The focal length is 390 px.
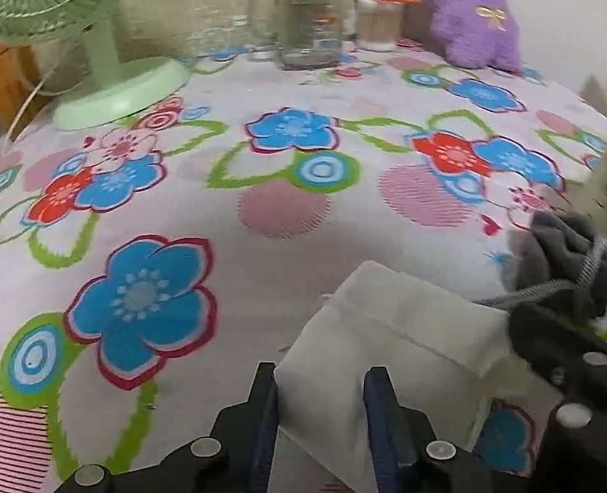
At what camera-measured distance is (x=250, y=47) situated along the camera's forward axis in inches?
19.55

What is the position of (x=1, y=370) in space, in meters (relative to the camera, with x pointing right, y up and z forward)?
(-0.159, -0.060, 0.148)

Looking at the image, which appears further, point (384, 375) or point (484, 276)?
point (484, 276)

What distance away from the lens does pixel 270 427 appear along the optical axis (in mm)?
88

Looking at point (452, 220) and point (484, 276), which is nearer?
point (484, 276)

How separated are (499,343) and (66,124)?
17.21 inches

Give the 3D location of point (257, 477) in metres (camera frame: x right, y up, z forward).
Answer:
(-0.010, -0.046, 0.068)

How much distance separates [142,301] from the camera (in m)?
0.178

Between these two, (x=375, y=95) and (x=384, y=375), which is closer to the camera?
(x=384, y=375)

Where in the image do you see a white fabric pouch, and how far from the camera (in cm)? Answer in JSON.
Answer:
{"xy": [396, 339], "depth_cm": 12.7}

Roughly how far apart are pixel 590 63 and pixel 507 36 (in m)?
0.412

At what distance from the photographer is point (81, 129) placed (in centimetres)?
34.5

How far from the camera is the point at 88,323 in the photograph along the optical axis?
0.169 m

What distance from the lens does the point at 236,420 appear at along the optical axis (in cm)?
8.3

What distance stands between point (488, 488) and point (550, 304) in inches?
4.97

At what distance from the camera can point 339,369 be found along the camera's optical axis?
4.55 inches

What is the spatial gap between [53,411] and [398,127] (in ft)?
0.972

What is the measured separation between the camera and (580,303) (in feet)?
0.471
